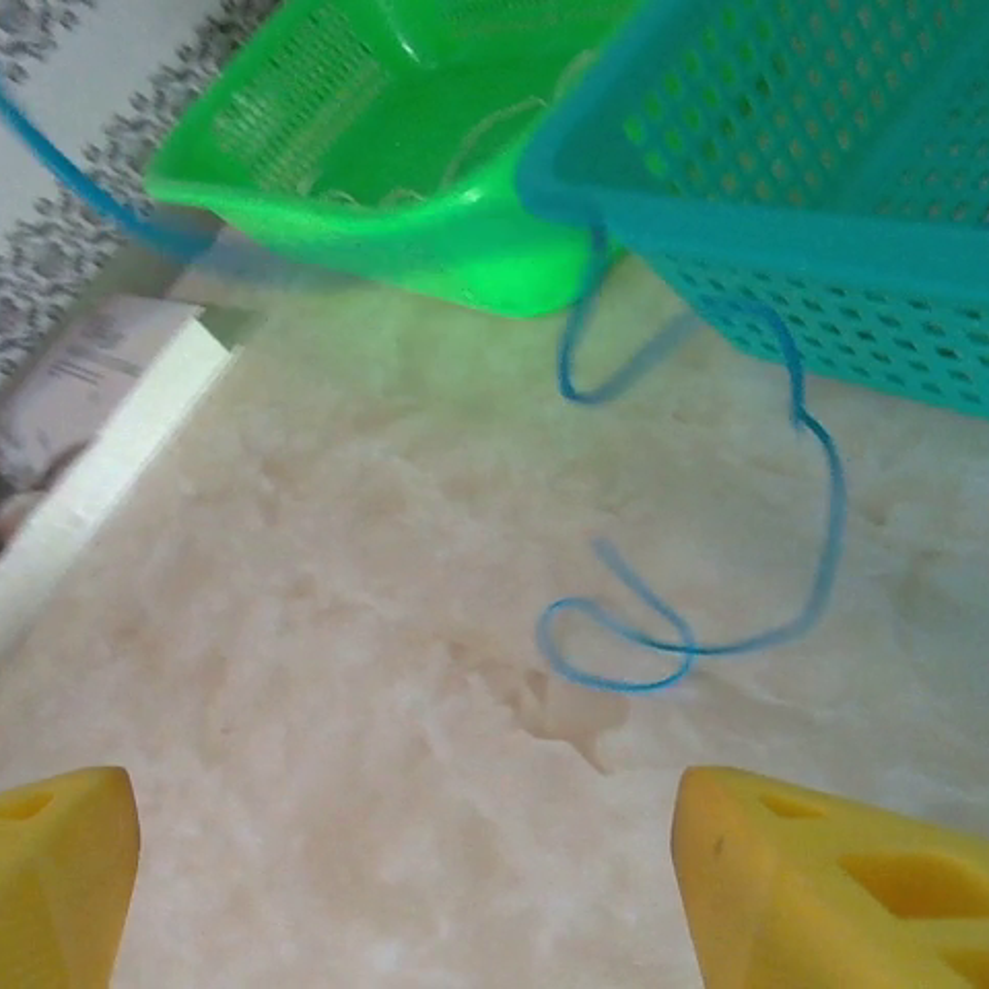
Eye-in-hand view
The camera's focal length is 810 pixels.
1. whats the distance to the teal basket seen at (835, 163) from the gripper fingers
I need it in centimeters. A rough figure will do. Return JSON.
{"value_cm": 31}
